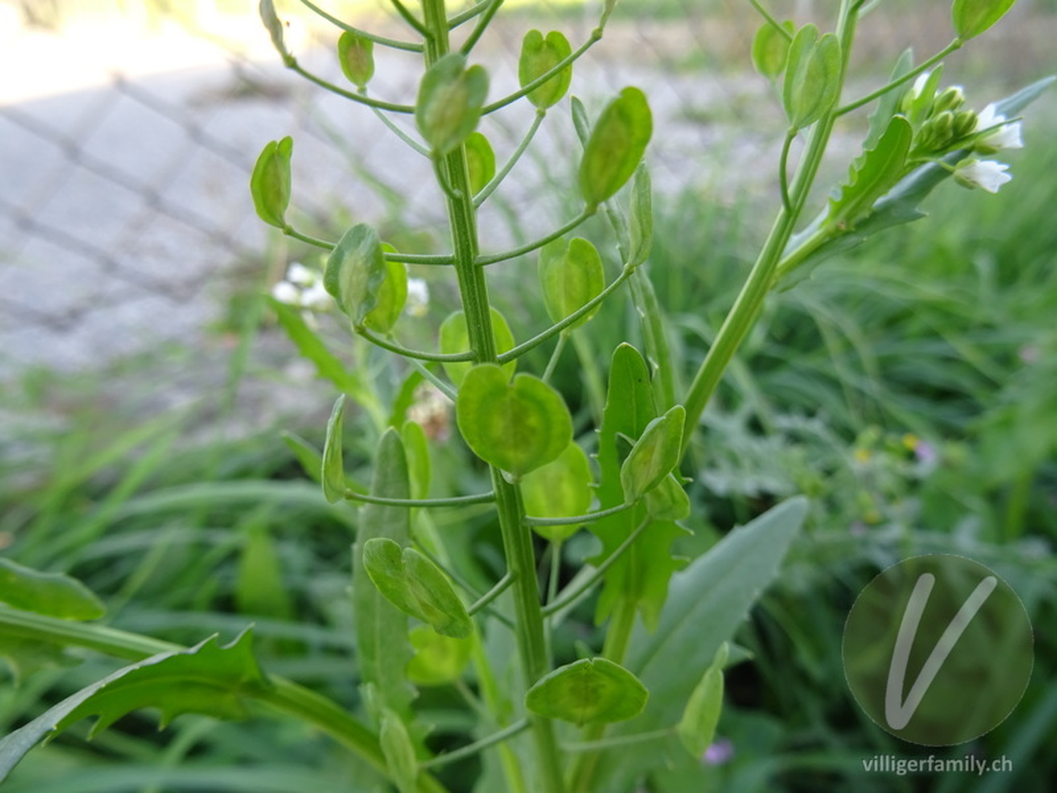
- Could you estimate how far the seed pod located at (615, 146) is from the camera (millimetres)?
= 131
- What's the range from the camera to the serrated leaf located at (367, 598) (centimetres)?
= 17.9
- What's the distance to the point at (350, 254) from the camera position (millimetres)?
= 139
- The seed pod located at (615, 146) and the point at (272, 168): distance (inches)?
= 1.4
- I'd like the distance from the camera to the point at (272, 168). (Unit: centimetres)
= 14.3
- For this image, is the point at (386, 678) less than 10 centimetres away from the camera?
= nope
